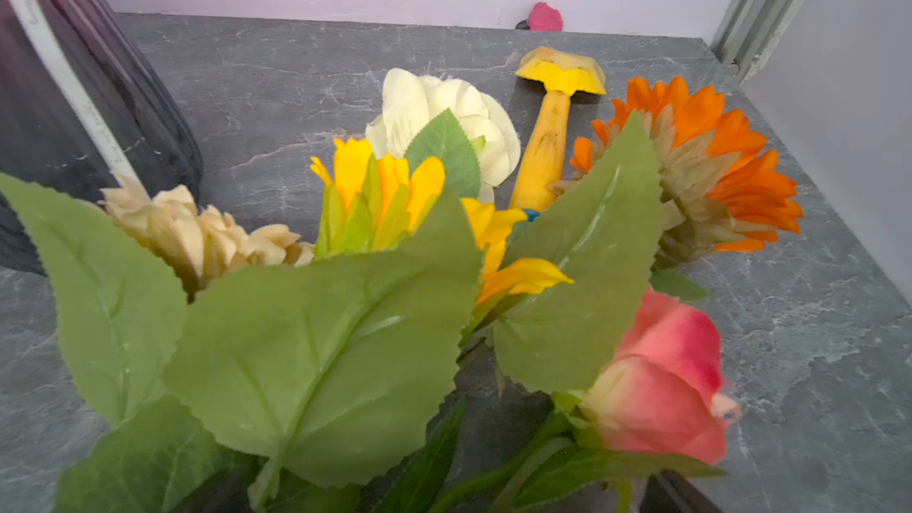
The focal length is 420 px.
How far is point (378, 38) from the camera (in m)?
0.361
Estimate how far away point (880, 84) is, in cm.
27.5
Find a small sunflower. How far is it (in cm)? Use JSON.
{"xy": [730, 207], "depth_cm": 16.6}
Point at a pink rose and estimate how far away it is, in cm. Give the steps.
Position in the image: (654, 406)
Opposite edges: (642, 451), (708, 318)
Apparent span = √((708 - 642)² + (451 - 318)²) = 148 px
Physical span ≈ 4.2 cm
Distance from the camera = focal length × physical span / apparent span = 420 × 4.2 / 148 = 11.9 cm
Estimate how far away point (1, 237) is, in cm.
17.6
